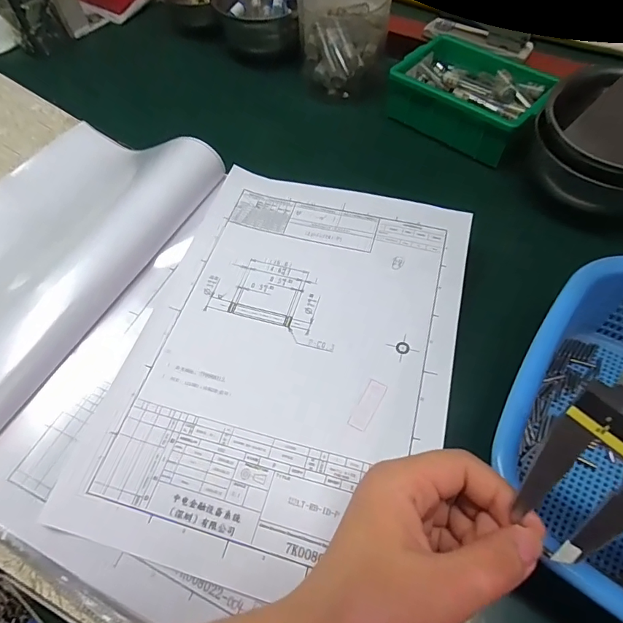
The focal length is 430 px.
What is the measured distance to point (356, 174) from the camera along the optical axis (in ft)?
1.951

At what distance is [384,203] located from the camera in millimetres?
367

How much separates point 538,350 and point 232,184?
0.271 metres

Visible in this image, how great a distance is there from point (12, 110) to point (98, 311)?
0.272 m

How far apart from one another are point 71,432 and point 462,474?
237 millimetres

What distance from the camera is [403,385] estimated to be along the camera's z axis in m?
0.282

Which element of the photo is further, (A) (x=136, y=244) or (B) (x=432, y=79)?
(B) (x=432, y=79)

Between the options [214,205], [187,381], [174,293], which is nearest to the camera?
[187,381]

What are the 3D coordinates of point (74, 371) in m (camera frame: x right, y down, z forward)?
(-0.164, 0.042, 0.299)

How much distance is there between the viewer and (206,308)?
12.56 inches

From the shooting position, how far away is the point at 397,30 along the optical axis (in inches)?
20.46

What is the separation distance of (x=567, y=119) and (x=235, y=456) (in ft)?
1.259

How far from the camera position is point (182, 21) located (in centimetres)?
59.2

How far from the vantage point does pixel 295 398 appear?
11.14 inches

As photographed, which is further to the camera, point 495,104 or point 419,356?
point 495,104

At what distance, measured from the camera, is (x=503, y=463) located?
8.53 inches

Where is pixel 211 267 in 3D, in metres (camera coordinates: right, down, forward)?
(-0.078, -0.034, 0.337)

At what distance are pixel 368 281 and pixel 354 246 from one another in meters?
0.036

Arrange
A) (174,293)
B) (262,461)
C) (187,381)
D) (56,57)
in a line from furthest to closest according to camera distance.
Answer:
(56,57), (174,293), (187,381), (262,461)

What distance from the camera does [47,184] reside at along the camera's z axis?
15.97 inches

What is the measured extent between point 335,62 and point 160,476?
1.453ft

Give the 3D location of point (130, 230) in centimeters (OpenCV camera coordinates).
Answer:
(-14.3, -6.4, 34.0)
